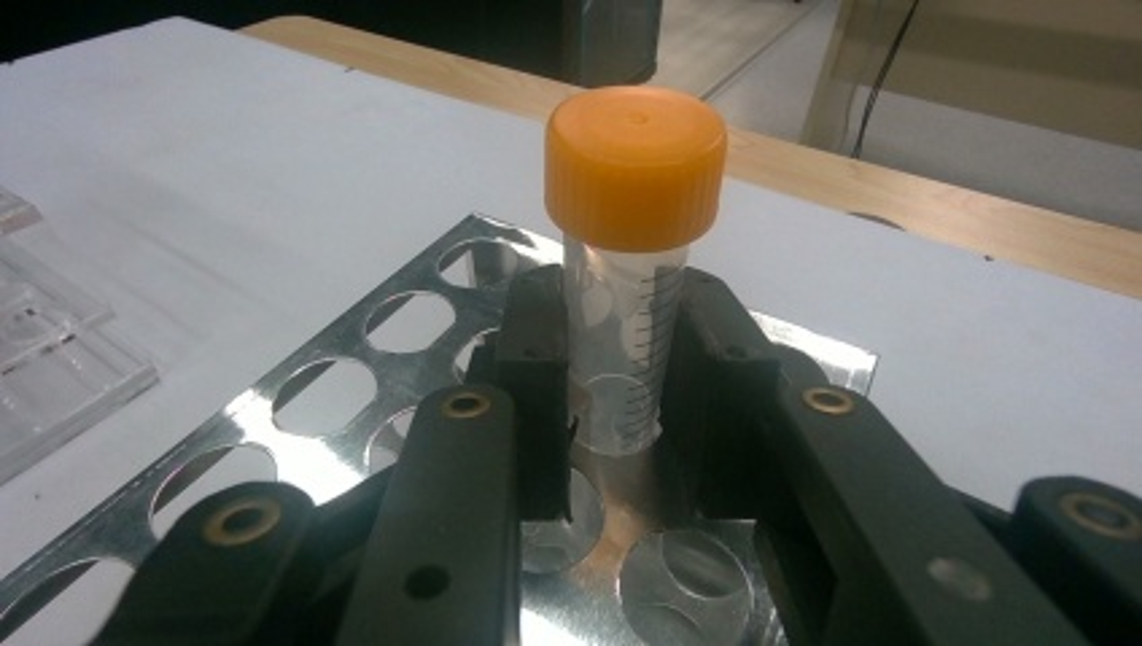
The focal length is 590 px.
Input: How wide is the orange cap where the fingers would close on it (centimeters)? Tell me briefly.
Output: Just about 1.8cm.
